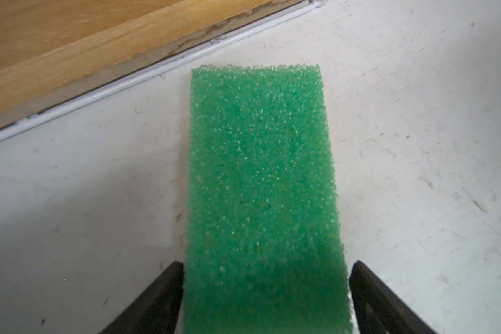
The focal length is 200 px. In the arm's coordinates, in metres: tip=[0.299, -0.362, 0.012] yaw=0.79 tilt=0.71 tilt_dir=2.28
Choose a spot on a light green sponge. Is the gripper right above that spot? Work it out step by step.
Light green sponge: pixel (260, 152)
Spot straight below the gripper: (264, 272)
Offset right in the picture ≈ -0.002 m
Offset up in the picture ≈ 0.052 m
Picture right, in the arm's axes = (cos(yaw), sin(yaw)) = (cos(0.79), sin(0.79)) = (0.704, 0.710)
Picture up, in the arm's axes = (-sin(yaw), cos(yaw)) = (-0.710, 0.704)
Move = offset right · picture right + offset up · picture up = -0.002 · (0.704, 0.710) + 0.052 · (-0.710, 0.704) = (-0.038, 0.035) m
New position = tip + move = (0.299, -0.362) + (-0.038, 0.035) = (0.261, -0.327) m
Distance to move = √((-0.038)² + 0.035²) = 0.052 m
Lined up (within 0.02 m)? 0.052 ≥ 0.02, so no
